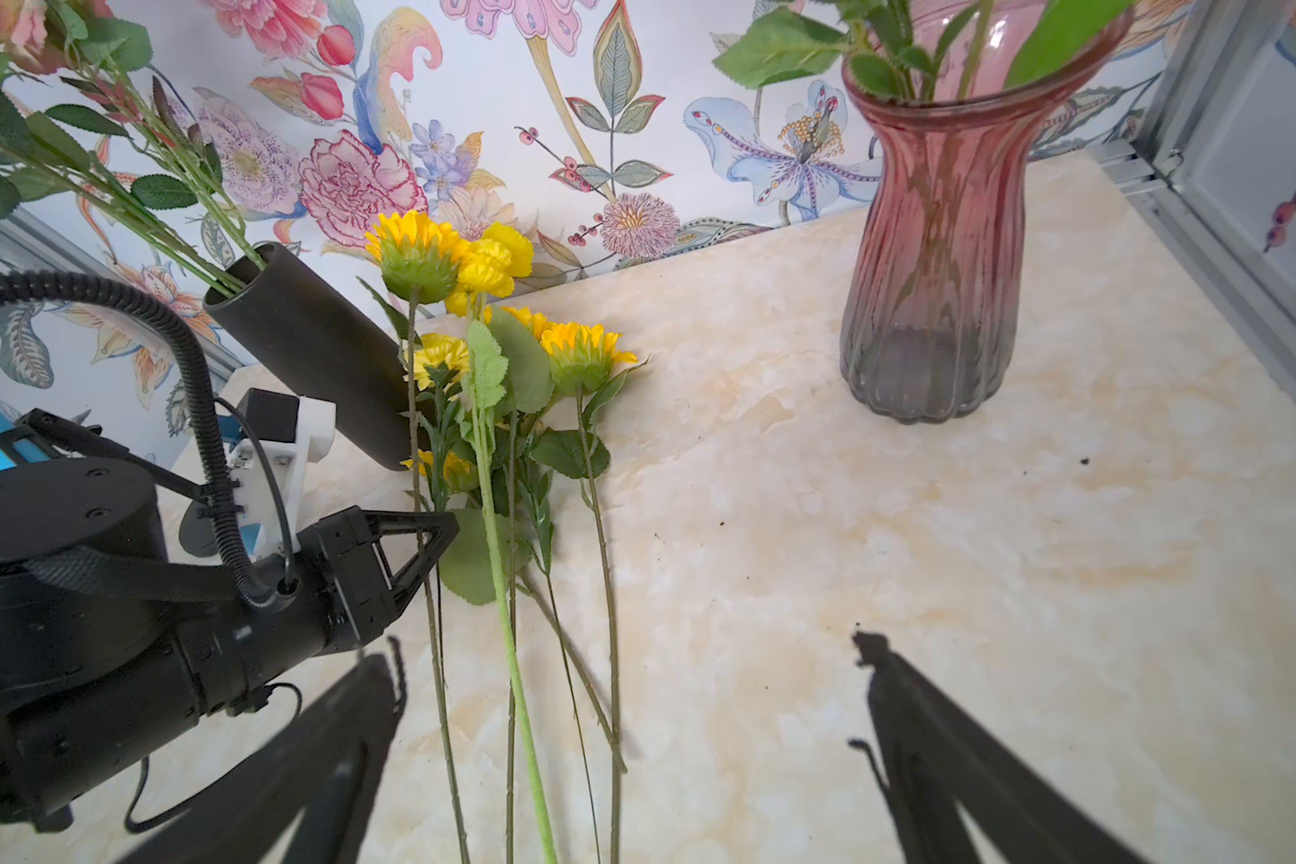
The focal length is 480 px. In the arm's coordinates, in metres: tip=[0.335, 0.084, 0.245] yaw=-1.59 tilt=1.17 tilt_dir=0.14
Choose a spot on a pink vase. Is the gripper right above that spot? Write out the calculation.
Pink vase: pixel (936, 277)
Where the gripper would land: (777, 779)
Offset right in the picture ≈ 0.133 m
Offset up in the picture ≈ 0.199 m
Picture right, in the arm's axes = (cos(yaw), sin(yaw)) = (cos(-1.59), sin(-1.59)) = (-0.019, -1.000)
Picture up, in the arm's axes = (-sin(yaw), cos(yaw)) = (1.000, -0.019)
Move = offset right * picture right + offset up * picture up = 0.133 * (-0.019, -1.000) + 0.199 * (1.000, -0.019) = (0.196, -0.137) m
Target = tip + move = (0.335, 0.084) + (0.196, -0.137) = (0.531, -0.053) m
Length of the move = sqrt(0.196^2 + (-0.137)^2) = 0.239 m
Lined up (within 0.02 m)? 0.239 >= 0.02, so no
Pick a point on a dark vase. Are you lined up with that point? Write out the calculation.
Dark vase: pixel (307, 334)
Where the gripper would land: (777, 779)
Offset right in the picture ≈ -0.293 m
Offset up in the picture ≈ 0.258 m
Picture right, in the arm's axes = (cos(yaw), sin(yaw)) = (cos(-1.59), sin(-1.59)) = (-0.019, -1.000)
Picture up, in the arm's axes = (-sin(yaw), cos(yaw)) = (1.000, -0.019)
Move = offset right * picture right + offset up * picture up = -0.293 * (-0.019, -1.000) + 0.258 * (1.000, -0.019) = (0.264, 0.288) m
Target = tip + move = (0.335, 0.084) + (0.264, 0.288) = (0.599, 0.372) m
Length of the move = sqrt(0.264^2 + 0.288^2) = 0.391 m
Lined up (within 0.02 m)? 0.391 >= 0.02, so no
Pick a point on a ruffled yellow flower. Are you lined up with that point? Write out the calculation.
Ruffled yellow flower: pixel (581, 349)
Where the gripper would land: (777, 779)
Offset right in the picture ≈ -0.112 m
Offset up in the picture ≈ 0.287 m
Picture right, in the arm's axes = (cos(yaw), sin(yaw)) = (cos(-1.59), sin(-1.59)) = (-0.019, -1.000)
Picture up, in the arm's axes = (-sin(yaw), cos(yaw)) = (1.000, -0.019)
Move = offset right * picture right + offset up * picture up = -0.112 * (-0.019, -1.000) + 0.287 * (1.000, -0.019) = (0.289, 0.107) m
Target = tip + move = (0.335, 0.084) + (0.289, 0.107) = (0.624, 0.191) m
Length of the move = sqrt(0.289^2 + 0.107^2) = 0.308 m
Lined up (within 0.02 m)? 0.308 >= 0.02, so no
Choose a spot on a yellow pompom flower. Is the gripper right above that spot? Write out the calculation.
Yellow pompom flower: pixel (441, 349)
Where the gripper would land: (777, 779)
Offset right in the picture ≈ -0.225 m
Offset up in the picture ≈ 0.284 m
Picture right, in the arm's axes = (cos(yaw), sin(yaw)) = (cos(-1.59), sin(-1.59)) = (-0.019, -1.000)
Picture up, in the arm's axes = (-sin(yaw), cos(yaw)) = (1.000, -0.019)
Move = offset right * picture right + offset up * picture up = -0.225 * (-0.019, -1.000) + 0.284 * (1.000, -0.019) = (0.288, 0.220) m
Target = tip + move = (0.335, 0.084) + (0.288, 0.220) = (0.623, 0.304) m
Length of the move = sqrt(0.288^2 + 0.220^2) = 0.362 m
Lined up (within 0.02 m)? 0.362 >= 0.02, so no
